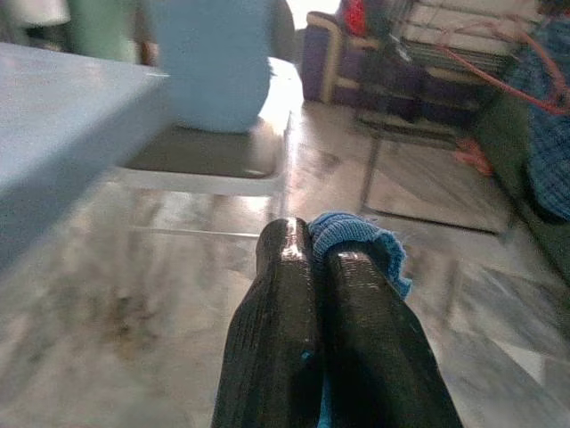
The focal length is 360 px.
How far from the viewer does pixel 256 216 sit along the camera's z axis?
4.102 ft

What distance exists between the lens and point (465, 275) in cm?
116.2

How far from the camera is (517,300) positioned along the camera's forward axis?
3.641ft

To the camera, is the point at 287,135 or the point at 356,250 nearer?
the point at 356,250

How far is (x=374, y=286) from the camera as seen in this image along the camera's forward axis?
6.7 cm

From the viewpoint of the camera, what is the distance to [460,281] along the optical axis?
1142 mm

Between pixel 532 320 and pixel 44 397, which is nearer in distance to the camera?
pixel 44 397

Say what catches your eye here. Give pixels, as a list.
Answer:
- red hanger [481,72]

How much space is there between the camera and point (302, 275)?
0.07 metres

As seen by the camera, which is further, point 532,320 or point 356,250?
point 532,320

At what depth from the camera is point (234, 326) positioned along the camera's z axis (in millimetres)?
70

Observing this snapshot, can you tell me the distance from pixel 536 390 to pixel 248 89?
1001mm

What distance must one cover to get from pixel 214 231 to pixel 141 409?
53.6 centimetres

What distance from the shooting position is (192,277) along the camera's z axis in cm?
100.6

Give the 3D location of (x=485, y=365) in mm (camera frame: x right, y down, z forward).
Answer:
(500, 381, 915)

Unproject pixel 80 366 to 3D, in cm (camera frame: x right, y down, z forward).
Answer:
(-47.2, 34.4, 81.9)

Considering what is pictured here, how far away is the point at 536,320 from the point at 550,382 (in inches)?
7.88

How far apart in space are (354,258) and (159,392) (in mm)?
872
